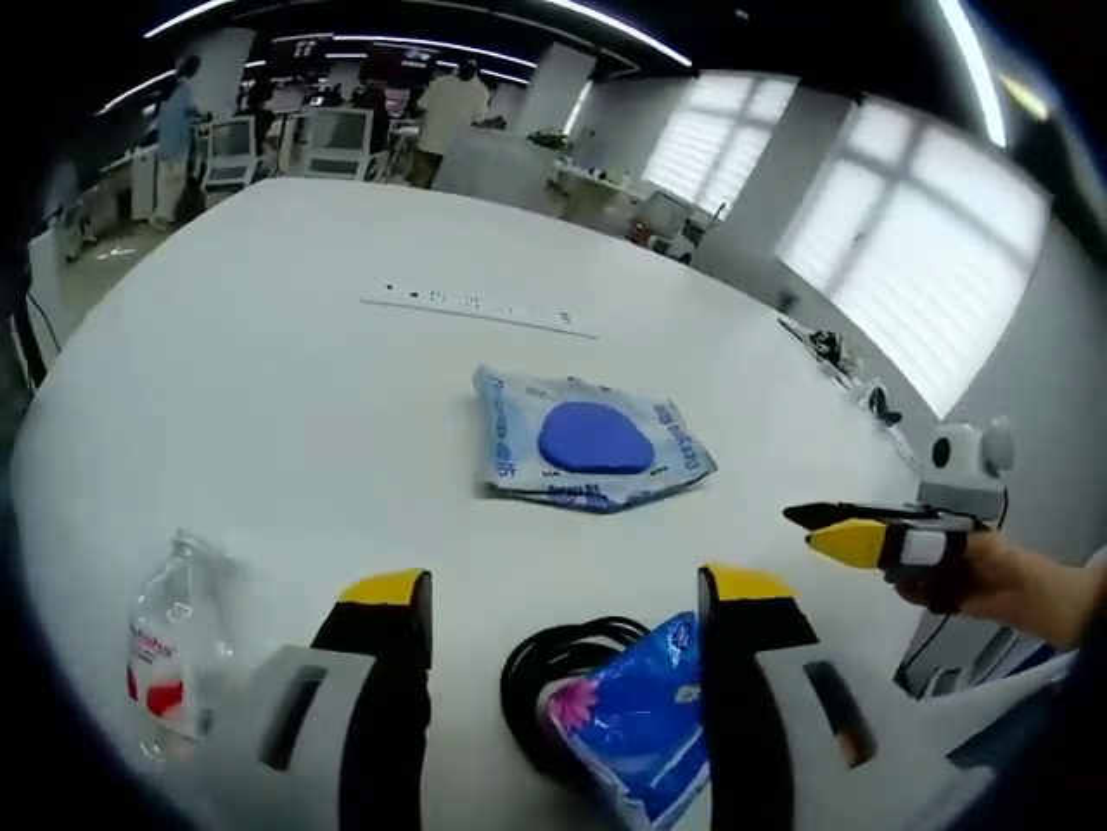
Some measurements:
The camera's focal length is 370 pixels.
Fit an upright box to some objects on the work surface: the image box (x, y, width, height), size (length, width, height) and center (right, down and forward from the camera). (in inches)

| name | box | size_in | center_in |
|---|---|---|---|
| wet wipes package | [474, 365, 244, 147] | [8.3, 4.8, 1.0] | [1.6, 0.8, 12.0] |

